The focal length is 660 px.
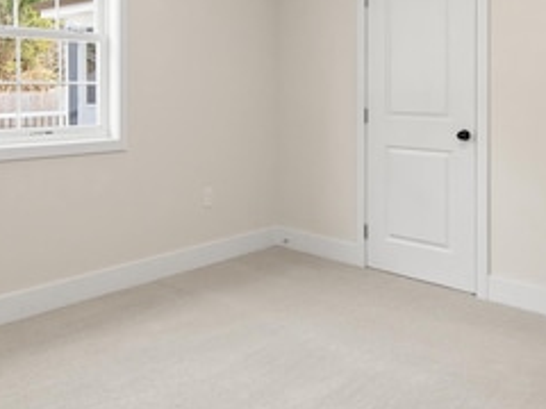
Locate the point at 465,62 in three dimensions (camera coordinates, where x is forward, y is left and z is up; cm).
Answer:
(396, -113, 86)

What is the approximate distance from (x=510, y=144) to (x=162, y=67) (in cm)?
210

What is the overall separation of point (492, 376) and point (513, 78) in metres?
1.66

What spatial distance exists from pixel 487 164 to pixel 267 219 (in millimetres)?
1717

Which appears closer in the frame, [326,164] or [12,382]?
[12,382]

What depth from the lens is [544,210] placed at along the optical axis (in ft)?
12.3

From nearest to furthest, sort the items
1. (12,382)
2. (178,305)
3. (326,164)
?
(12,382), (178,305), (326,164)

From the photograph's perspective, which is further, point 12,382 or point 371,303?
point 371,303

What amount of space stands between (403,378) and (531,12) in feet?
6.83

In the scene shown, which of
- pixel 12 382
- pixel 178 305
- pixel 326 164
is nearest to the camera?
pixel 12 382

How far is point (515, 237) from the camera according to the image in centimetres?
390

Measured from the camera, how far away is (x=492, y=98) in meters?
3.86

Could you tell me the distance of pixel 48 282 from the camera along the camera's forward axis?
3601 mm

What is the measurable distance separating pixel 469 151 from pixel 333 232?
3.85 ft

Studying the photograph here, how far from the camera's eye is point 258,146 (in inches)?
191

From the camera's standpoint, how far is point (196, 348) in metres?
3.17

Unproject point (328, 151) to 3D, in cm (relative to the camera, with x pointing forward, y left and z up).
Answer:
(472, -38, 40)

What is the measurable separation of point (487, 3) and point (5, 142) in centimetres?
281

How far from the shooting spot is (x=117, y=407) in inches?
102

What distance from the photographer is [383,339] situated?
11.0 ft

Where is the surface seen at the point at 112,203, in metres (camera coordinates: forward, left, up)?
(3.89, 0.96, 0.02)

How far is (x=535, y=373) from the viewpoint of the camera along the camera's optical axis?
304 centimetres
